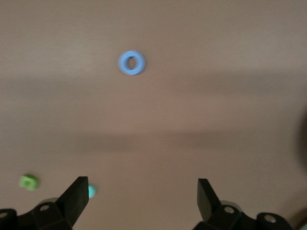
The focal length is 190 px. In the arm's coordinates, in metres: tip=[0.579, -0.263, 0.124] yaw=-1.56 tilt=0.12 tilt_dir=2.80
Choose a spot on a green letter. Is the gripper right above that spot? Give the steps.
Green letter: pixel (29, 182)
Going straight down, the gripper lands at: (151, 140)
Offset right in the image ≈ -0.213 m
Offset up in the image ≈ -0.077 m
Image right, in the arm's axes = (cos(yaw), sin(yaw)) = (cos(-1.56), sin(-1.56)) = (0.011, -1.000)
Image up, in the arm's axes = (-sin(yaw), cos(yaw)) = (1.000, 0.011)
Move = offset right × image right + offset up × image up = -0.213 × (0.011, -1.000) + (-0.077) × (1.000, 0.011) = (-0.079, 0.212) m
Target = tip + move = (0.579, -0.263) + (-0.079, 0.212) = (0.500, -0.051) m
Length of the move = √((-0.079)² + 0.212²) = 0.226 m
Lined up (within 0.02 m)? 0.226 ≥ 0.02, so no
